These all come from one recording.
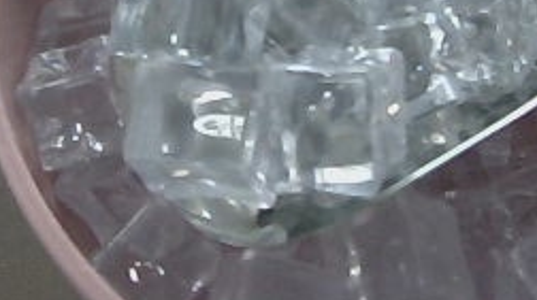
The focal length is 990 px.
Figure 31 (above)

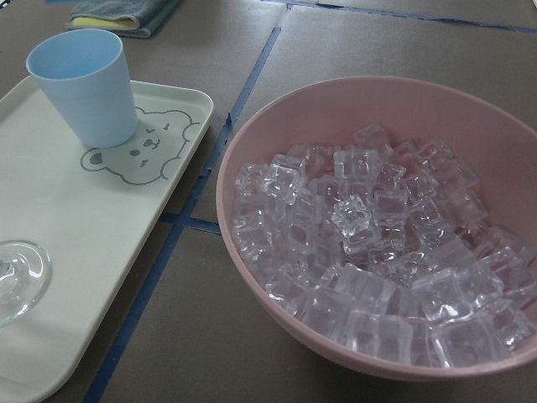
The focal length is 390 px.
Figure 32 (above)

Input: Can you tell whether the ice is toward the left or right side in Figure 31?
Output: Left
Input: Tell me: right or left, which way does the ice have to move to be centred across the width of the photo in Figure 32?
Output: Left
